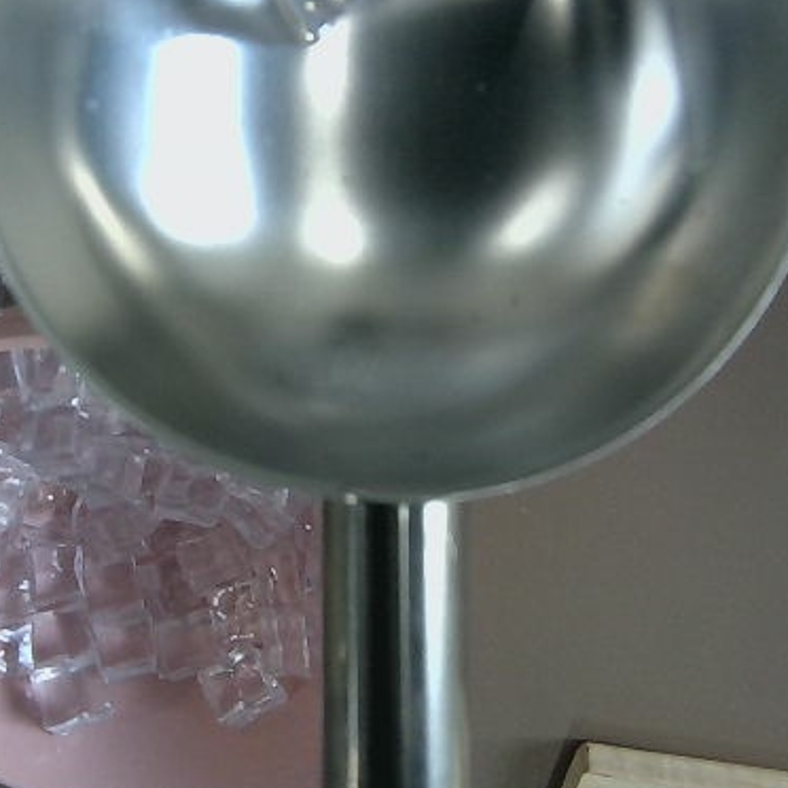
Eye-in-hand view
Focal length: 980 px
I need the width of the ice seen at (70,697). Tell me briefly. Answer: The width across the ice seen at (70,697) works out to 25 millimetres.
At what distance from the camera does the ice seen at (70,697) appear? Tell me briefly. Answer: In this image, the depth of the ice seen at (70,697) is roughly 357 millimetres.
